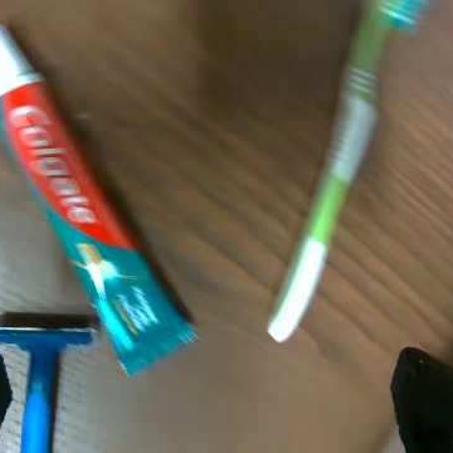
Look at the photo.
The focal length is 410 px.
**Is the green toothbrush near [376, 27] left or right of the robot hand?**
right

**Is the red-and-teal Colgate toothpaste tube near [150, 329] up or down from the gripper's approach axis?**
down

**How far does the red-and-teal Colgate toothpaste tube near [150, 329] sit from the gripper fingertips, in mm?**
83 millimetres

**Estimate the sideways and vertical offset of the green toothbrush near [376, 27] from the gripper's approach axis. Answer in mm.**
90 millimetres to the right; 73 millimetres up

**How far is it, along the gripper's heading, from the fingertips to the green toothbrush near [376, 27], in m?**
0.148 metres

